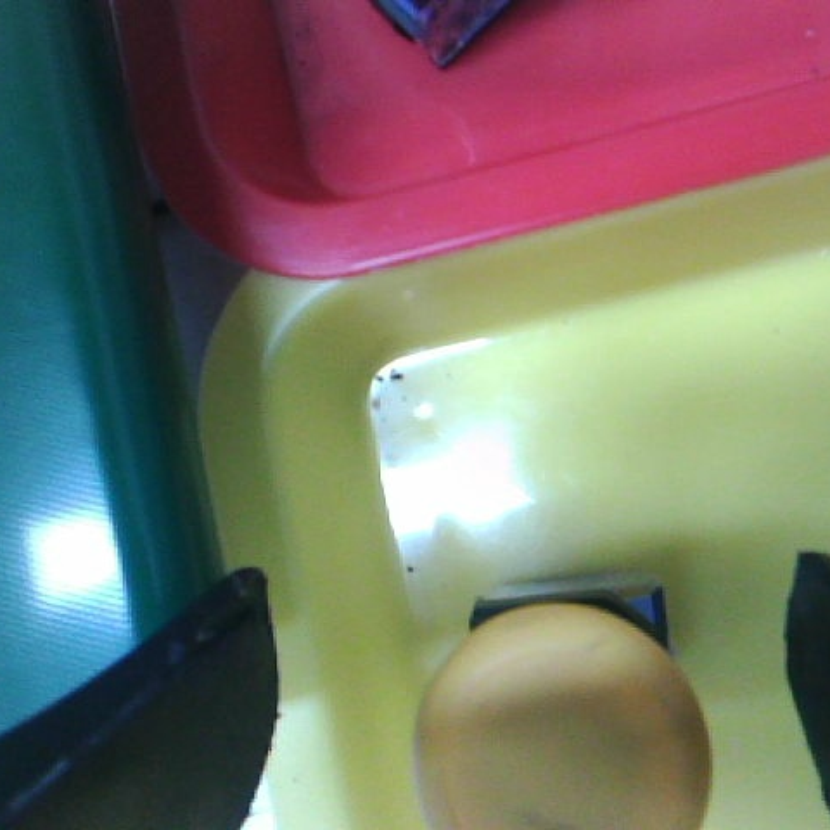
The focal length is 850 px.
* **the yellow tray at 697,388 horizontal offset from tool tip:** right by 3.4 centimetres
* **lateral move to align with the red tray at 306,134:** left by 5.4 centimetres
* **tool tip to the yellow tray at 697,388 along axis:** 7.7 centimetres
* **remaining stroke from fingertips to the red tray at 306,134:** 10.6 centimetres
